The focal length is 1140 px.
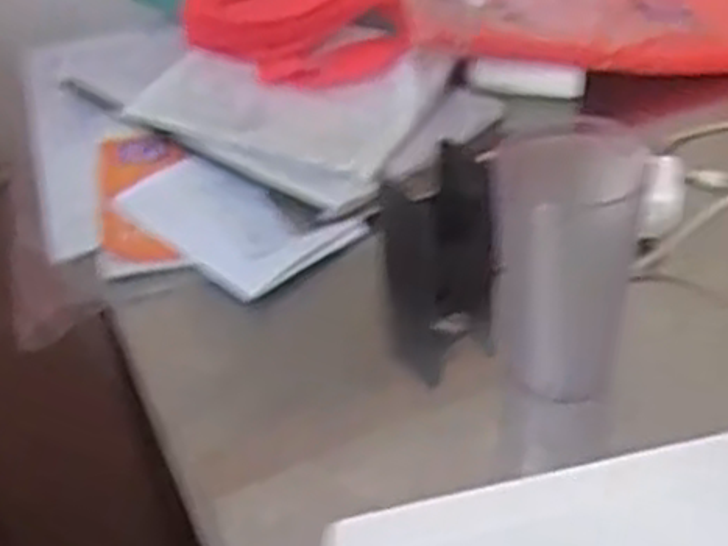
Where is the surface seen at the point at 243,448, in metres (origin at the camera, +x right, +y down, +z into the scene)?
(-0.081, 0.118, 0.765)

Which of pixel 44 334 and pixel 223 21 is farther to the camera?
pixel 223 21

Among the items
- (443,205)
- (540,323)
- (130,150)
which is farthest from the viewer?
(130,150)

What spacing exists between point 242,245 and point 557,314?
0.238m

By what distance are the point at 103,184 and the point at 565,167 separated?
1.208ft

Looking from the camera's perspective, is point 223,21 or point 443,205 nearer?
point 443,205

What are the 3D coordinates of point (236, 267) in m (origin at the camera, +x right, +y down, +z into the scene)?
(-0.084, -0.003, 0.751)

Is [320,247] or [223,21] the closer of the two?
[320,247]

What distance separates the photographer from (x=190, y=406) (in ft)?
2.451

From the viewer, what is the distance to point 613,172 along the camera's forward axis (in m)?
0.587

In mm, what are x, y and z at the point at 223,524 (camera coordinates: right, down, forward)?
(-94, 169, 762)

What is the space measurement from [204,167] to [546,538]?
0.511 metres

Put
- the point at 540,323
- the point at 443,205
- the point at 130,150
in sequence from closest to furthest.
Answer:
1. the point at 540,323
2. the point at 443,205
3. the point at 130,150

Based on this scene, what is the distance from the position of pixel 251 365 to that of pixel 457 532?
403 mm

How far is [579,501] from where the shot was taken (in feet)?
1.218

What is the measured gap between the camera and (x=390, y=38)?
2.971 feet

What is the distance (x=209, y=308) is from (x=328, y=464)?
0.138 meters

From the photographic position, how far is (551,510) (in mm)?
372

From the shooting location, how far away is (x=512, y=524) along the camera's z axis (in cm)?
37.2

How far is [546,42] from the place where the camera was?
85.3 centimetres

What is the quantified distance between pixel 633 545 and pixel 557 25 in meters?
0.619

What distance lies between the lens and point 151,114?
0.869 metres

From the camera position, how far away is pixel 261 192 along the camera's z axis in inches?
31.65
